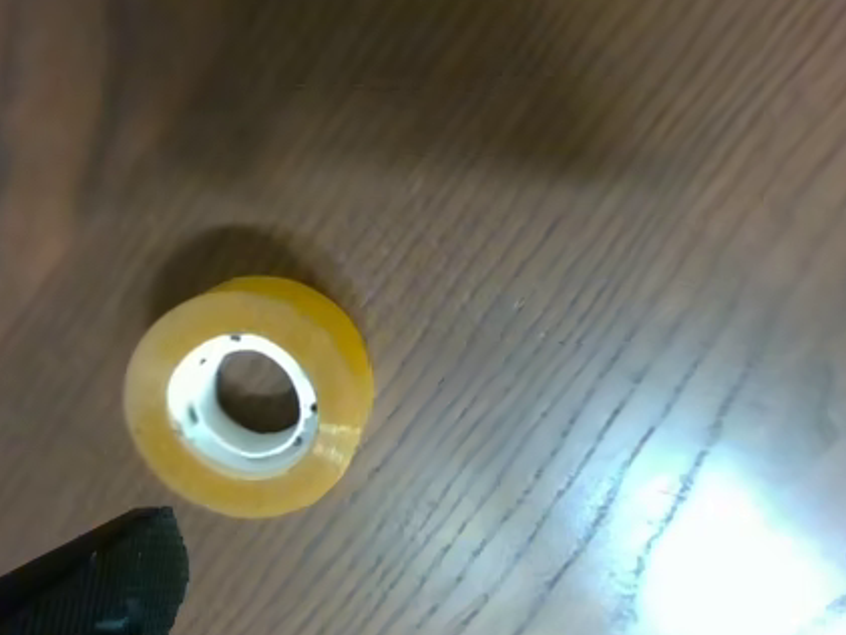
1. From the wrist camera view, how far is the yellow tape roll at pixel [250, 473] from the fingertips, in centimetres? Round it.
8 centimetres
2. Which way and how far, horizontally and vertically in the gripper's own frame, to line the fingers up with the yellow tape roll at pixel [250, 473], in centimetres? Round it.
6 centimetres left; 3 centimetres down
